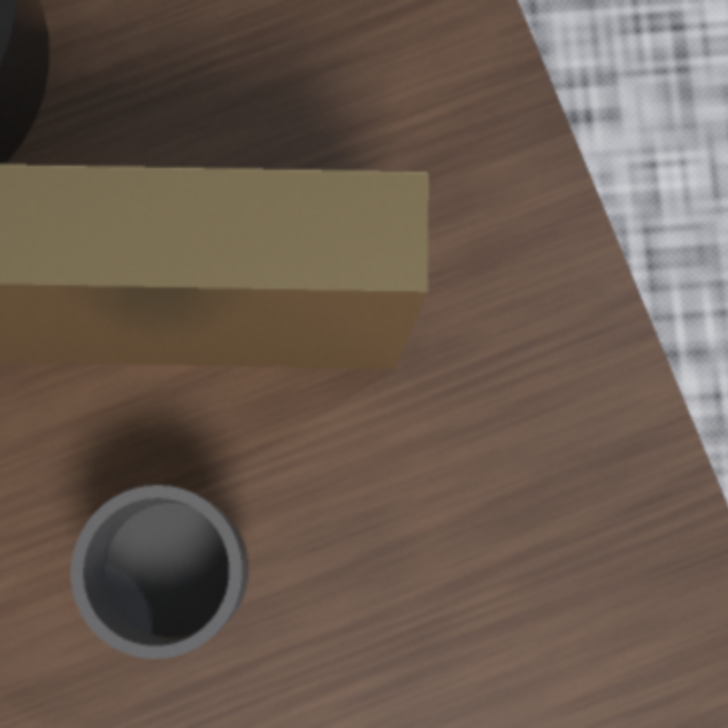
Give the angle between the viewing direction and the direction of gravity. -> 8 degrees
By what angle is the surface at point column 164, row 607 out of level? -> 0 degrees
